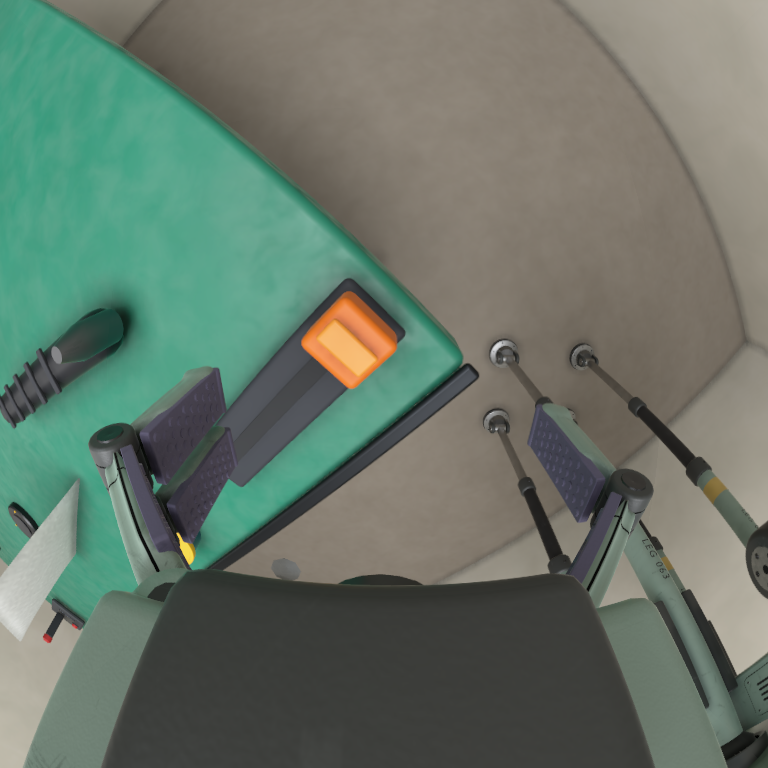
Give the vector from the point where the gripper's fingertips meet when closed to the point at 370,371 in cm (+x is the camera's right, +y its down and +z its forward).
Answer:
(-0.9, -2.4, 12.9)

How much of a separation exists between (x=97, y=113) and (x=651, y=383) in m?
1.675

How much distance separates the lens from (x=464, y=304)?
3.383 ft

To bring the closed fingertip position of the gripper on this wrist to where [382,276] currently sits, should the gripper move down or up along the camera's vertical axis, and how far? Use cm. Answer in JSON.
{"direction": "up", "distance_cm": 10.6}

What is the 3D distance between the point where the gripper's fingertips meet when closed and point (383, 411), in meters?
0.212

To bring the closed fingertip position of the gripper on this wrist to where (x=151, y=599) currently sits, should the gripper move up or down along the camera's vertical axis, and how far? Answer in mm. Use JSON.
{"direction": "down", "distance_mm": 16}

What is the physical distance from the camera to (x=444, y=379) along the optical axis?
0.333 metres

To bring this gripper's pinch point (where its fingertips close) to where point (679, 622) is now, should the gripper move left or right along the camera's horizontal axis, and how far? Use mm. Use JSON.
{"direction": "right", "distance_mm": 364}

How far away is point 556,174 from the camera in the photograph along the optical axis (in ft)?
2.756

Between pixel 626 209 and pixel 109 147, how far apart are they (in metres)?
1.289

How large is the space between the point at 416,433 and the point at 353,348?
1015 millimetres

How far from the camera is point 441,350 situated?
12.42 inches

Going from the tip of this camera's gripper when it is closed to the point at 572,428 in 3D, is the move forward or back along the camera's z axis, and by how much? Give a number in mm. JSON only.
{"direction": "back", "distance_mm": 22}

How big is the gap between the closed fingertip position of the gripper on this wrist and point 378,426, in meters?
0.222

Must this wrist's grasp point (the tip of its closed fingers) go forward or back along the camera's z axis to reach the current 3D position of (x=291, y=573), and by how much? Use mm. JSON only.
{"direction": "back", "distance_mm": 108}

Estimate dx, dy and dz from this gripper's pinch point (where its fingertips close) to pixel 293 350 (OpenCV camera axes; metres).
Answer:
(-0.077, -0.044, 0.165)

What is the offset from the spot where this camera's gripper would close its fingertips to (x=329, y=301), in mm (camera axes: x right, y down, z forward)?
(-43, -82, 147)

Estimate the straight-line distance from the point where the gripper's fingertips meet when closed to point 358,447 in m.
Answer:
0.240

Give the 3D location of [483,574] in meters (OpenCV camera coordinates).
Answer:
(0.476, 0.911, 1.473)

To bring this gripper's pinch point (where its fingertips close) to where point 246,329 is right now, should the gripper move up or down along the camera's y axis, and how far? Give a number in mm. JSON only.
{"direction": "up", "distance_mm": 66}
